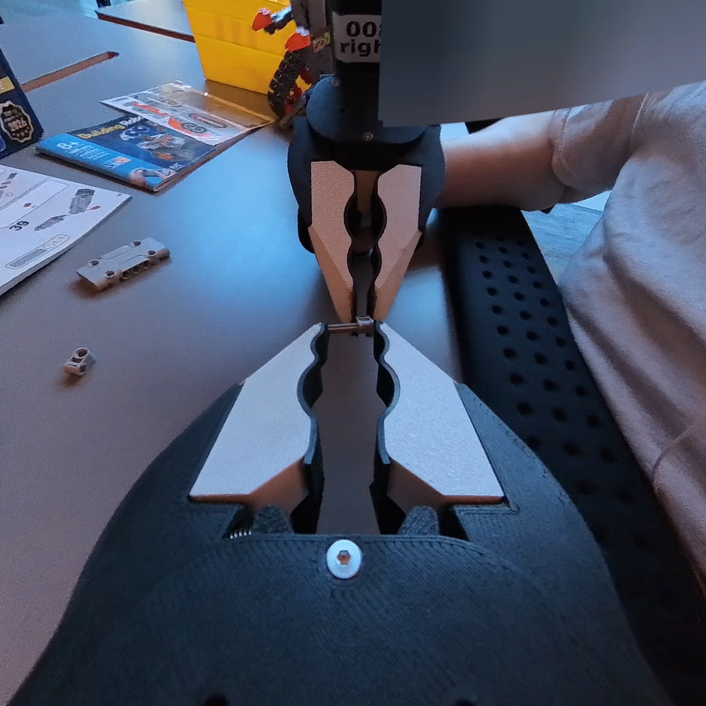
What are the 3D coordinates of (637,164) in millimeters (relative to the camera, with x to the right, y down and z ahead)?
(220, -146, 229)

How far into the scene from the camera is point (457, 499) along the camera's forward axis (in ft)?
0.207

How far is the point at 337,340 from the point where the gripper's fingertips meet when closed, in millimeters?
67

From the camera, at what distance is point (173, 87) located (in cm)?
42.7

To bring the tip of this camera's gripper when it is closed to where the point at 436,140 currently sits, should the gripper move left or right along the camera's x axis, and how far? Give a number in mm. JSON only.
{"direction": "right", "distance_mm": 50}

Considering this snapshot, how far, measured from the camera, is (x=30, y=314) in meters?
0.188

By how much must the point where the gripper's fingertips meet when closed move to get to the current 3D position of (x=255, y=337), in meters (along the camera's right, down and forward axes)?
(-0.068, 0.003, 0.055)

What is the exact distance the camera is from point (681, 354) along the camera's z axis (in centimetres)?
17.5

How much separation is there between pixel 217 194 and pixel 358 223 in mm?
173

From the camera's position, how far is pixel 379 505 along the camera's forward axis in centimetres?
15.8

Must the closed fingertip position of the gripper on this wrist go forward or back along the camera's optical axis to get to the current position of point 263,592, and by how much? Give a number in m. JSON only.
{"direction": "back", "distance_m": 0.106}

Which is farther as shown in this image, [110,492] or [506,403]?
[506,403]

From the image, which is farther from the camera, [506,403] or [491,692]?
[506,403]

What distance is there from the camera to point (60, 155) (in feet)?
0.924

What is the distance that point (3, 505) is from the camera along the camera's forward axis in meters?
0.133

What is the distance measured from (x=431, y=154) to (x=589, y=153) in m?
0.214

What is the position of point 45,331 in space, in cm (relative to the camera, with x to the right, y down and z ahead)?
(-19.0, -1.4, 18.3)

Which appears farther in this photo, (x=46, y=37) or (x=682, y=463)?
(x=46, y=37)

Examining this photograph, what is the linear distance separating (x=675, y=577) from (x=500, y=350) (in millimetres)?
139

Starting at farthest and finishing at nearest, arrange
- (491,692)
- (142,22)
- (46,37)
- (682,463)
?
(142,22) > (46,37) > (682,463) > (491,692)

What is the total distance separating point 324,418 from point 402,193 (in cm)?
13.9

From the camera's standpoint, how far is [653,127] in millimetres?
220

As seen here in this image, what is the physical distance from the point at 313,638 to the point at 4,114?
1.485ft

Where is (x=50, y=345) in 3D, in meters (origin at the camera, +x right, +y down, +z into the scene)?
(-0.182, -0.005, 0.178)

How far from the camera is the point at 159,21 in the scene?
625 mm

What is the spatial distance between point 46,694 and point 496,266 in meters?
0.312

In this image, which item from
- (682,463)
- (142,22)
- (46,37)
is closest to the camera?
(682,463)
